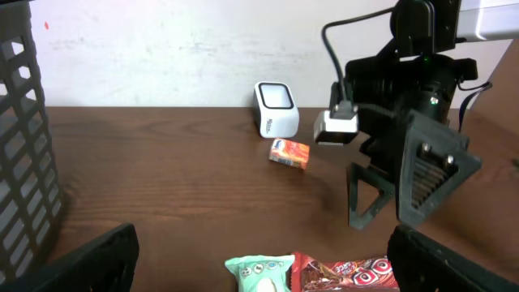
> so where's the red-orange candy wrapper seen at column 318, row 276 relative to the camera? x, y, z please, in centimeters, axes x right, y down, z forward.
(7.2, 16.5, 33.3)
